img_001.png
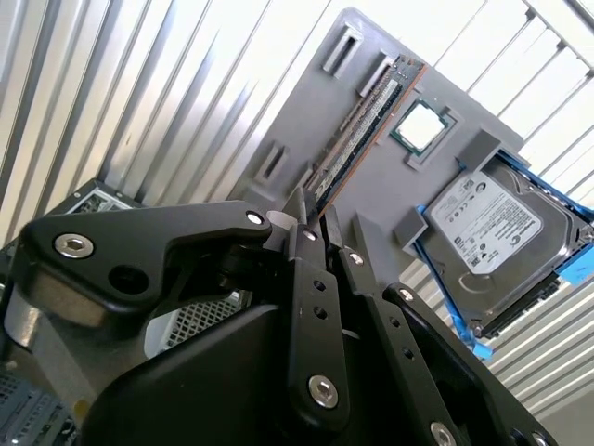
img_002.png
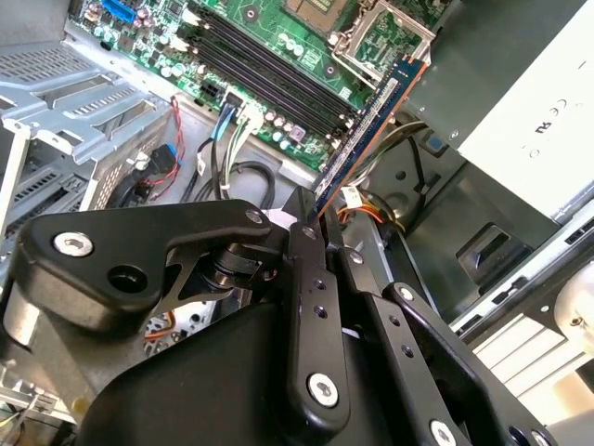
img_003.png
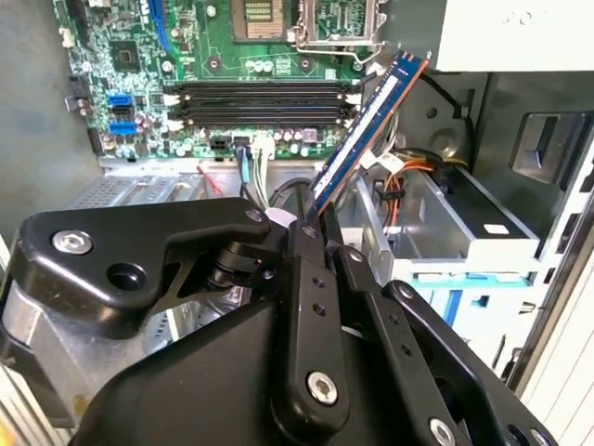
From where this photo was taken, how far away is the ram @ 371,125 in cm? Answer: 13.1 cm or so.
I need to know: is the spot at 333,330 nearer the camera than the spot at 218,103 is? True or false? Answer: true
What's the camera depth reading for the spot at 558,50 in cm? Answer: I'd say 16.7 cm.
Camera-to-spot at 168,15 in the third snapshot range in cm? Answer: Roughly 28.4 cm.
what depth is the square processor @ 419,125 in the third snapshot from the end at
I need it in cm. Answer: 31.7 cm from the camera.
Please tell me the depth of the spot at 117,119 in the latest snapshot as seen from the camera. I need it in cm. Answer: Looks like 32.2 cm.
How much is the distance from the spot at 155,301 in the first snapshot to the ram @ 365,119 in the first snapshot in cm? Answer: About 10.6 cm apart.
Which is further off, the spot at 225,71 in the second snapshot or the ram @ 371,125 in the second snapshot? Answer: The spot at 225,71 in the second snapshot, I'd say.
